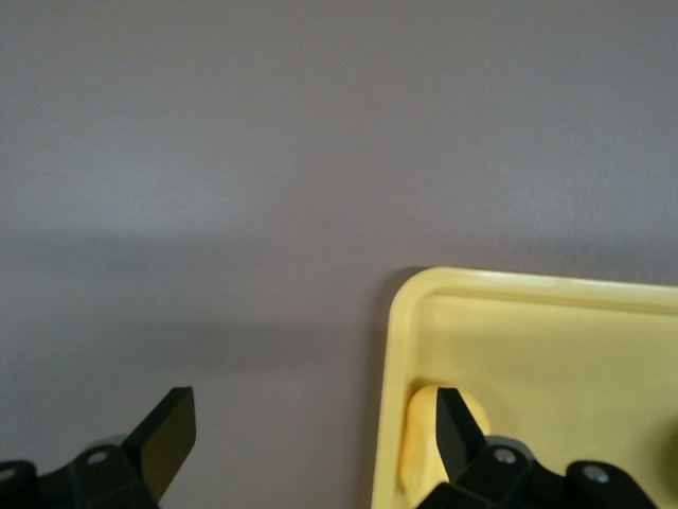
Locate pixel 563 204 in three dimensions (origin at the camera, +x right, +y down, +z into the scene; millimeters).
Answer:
(162, -40, 299)

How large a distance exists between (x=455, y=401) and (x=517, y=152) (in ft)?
0.733

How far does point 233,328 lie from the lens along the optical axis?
321 millimetres

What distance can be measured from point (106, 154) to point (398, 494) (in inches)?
13.75

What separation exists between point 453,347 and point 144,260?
0.250m

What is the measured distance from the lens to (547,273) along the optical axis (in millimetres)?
304

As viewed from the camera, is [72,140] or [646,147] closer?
[646,147]

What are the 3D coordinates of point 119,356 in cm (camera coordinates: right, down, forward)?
(-18.0, 7.9, 33.0)

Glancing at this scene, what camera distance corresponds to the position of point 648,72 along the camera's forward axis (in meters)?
0.289

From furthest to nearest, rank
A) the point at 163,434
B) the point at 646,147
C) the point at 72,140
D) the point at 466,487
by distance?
the point at 72,140, the point at 646,147, the point at 163,434, the point at 466,487

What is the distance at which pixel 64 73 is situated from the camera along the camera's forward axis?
1.039ft

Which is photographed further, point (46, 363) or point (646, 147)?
point (46, 363)

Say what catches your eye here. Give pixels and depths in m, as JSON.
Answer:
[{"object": "tray", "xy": [530, 318], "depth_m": 0.308}, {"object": "potato", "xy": [423, 445], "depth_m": 0.298}]

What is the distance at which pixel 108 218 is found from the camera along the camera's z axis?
32.2 cm

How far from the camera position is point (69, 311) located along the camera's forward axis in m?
0.330

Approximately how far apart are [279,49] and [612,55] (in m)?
0.240

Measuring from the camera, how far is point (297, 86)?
11.98 inches

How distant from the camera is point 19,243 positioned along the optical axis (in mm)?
329
